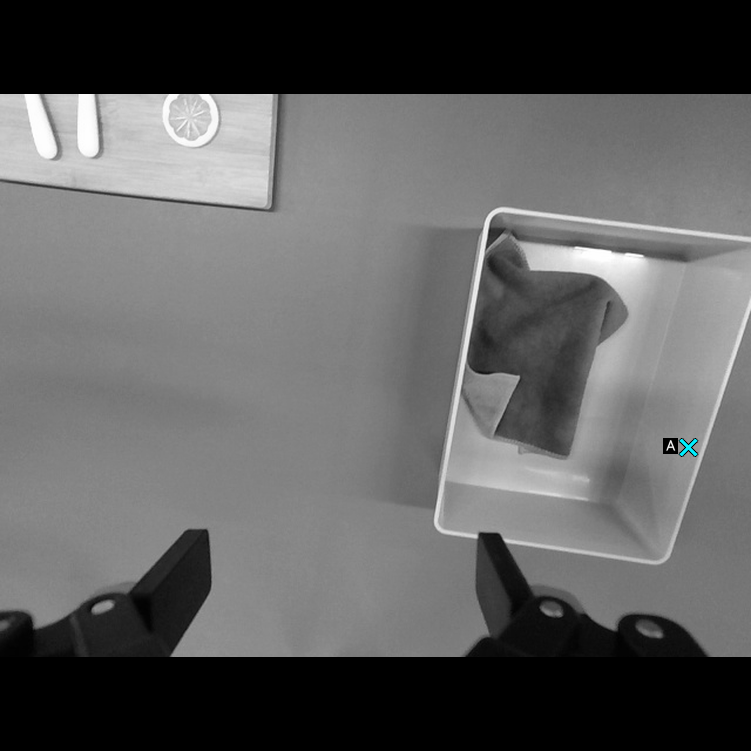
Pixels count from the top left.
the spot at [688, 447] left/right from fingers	Right 320 millimetres.
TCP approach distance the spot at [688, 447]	275 millimetres.
